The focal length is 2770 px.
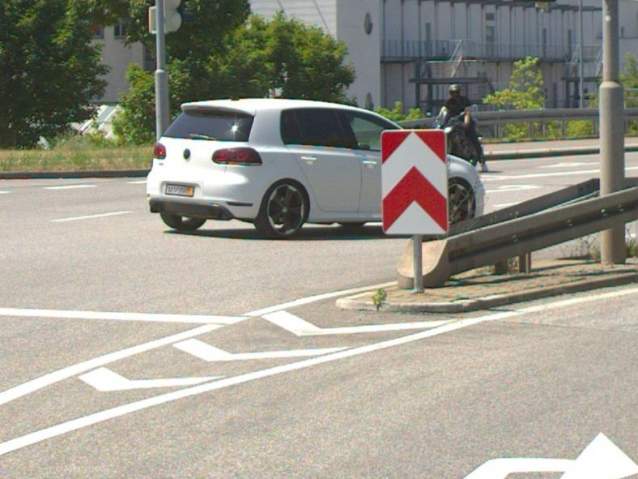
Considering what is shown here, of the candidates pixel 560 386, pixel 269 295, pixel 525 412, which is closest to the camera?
pixel 525 412

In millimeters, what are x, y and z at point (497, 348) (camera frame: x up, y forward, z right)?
(-666, 17227, 1103)

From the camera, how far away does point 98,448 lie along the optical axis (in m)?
12.0

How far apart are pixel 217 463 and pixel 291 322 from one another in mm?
6714

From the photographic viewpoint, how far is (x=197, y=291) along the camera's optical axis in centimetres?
2078

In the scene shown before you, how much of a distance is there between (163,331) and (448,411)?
4066mm

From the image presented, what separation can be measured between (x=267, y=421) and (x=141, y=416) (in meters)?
0.62

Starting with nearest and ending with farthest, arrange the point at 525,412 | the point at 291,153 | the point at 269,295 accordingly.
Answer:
the point at 525,412 → the point at 269,295 → the point at 291,153

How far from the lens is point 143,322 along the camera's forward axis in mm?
18198

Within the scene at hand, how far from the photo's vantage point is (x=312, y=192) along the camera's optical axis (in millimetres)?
29298

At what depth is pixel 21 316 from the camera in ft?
60.5

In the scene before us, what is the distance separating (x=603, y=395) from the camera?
14893mm

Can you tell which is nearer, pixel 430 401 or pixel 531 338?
pixel 430 401

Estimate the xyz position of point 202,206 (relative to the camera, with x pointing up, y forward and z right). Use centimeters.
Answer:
(34, 2890, -121)

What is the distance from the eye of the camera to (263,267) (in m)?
23.9

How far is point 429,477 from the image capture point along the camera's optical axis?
11497 millimetres

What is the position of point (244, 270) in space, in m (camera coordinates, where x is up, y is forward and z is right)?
(-0.25, 23.38, -0.62)

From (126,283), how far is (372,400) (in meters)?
7.62

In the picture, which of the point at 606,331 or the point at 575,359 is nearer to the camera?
the point at 575,359

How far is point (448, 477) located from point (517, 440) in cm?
135

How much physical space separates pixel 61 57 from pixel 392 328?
200 ft

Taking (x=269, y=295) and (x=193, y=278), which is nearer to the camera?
(x=269, y=295)

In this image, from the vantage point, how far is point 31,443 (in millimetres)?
12113
